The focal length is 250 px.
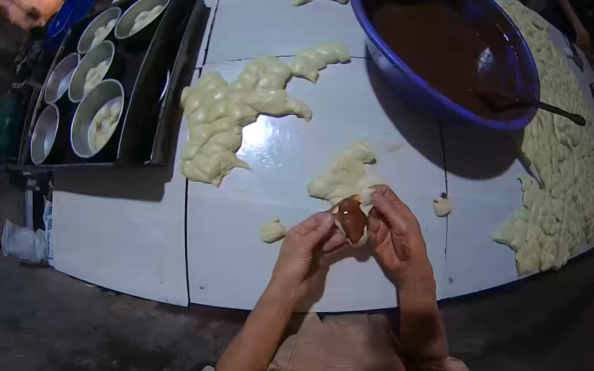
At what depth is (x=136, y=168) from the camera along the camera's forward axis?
1.261ft

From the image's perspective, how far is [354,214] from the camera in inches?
12.26

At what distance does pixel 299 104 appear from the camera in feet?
1.388

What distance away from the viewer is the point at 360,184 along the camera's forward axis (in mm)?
415

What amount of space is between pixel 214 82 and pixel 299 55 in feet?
0.586

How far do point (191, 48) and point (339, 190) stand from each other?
0.435 meters

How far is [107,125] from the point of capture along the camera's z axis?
1.169 ft

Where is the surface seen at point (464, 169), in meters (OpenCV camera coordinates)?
(0.337, -0.034, 0.408)

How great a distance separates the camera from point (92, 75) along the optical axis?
38.0 cm

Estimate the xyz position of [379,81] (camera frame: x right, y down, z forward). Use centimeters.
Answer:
(16.0, -20.0, 42.6)

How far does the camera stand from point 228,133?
0.424m

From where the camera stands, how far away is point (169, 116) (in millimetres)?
419

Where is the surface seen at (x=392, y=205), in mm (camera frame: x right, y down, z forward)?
(126, 26, 306)

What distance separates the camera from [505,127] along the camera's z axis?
27.6 centimetres
